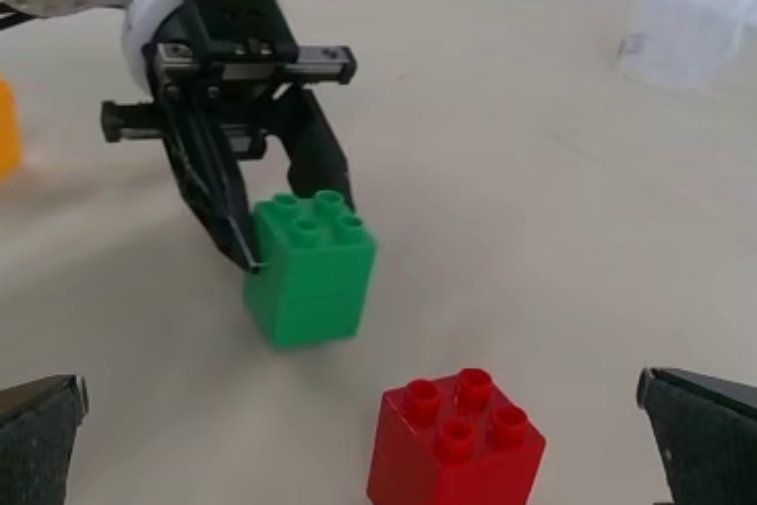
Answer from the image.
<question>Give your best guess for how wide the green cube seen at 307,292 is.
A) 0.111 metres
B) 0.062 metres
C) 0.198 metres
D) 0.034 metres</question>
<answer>D</answer>
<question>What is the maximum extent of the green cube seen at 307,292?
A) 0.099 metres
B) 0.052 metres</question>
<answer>B</answer>
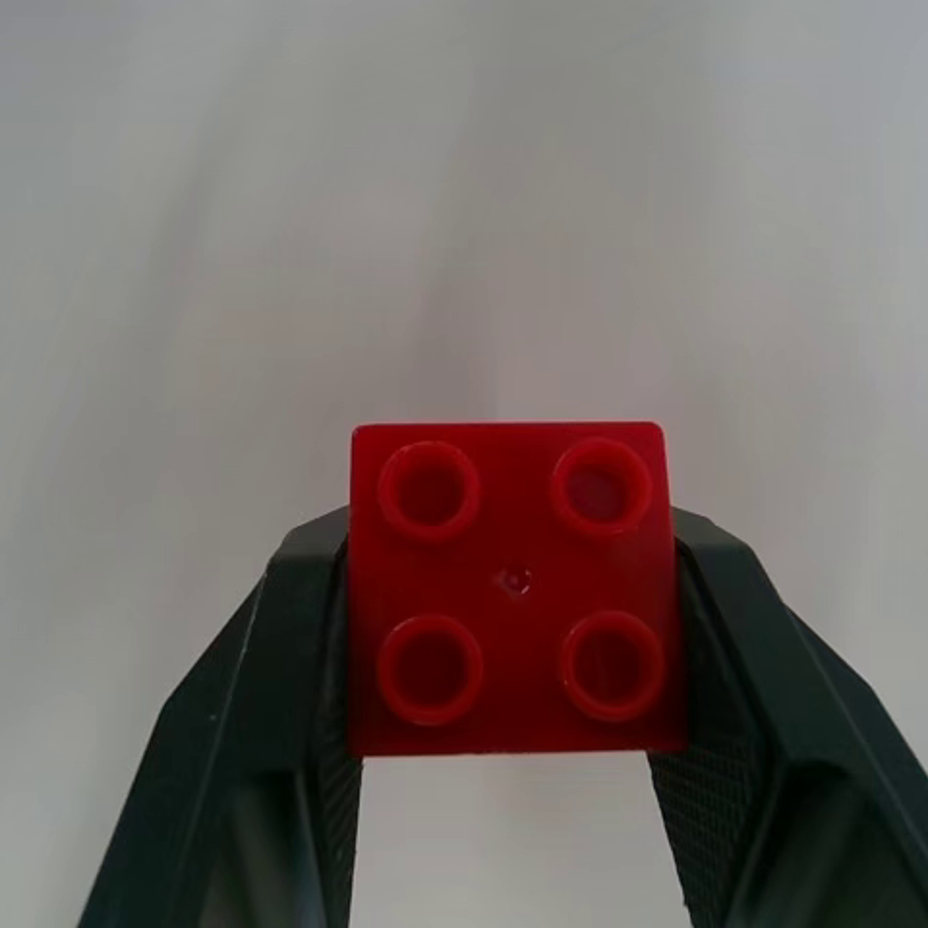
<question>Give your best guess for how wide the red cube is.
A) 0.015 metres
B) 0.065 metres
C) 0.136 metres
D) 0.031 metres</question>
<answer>D</answer>
